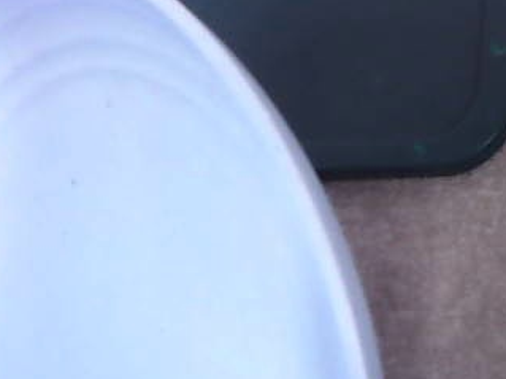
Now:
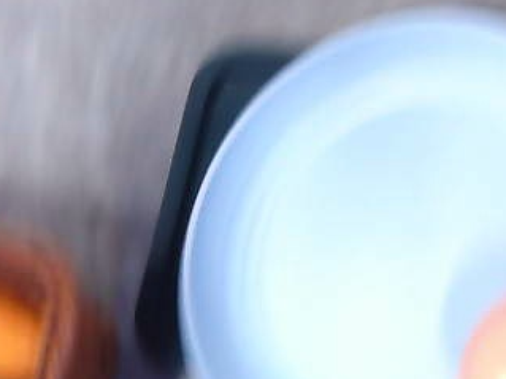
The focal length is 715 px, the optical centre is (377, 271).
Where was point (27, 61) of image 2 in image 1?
out of view
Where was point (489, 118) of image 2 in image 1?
out of view
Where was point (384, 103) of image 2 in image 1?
out of view
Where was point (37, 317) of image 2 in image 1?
out of view
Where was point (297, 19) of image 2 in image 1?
out of view
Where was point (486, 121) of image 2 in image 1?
out of view
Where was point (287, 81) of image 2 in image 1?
out of view
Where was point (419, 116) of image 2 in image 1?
out of view
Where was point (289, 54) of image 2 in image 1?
out of view
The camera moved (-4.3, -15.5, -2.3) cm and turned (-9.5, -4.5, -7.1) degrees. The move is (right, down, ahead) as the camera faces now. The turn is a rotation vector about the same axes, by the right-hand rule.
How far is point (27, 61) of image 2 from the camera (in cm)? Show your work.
In image 1: out of view, so can't triangulate
Depth by eye ≈ 41.9 cm
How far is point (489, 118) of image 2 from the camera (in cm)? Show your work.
In image 1: out of view, so can't triangulate
Depth by eye ≈ 27.8 cm
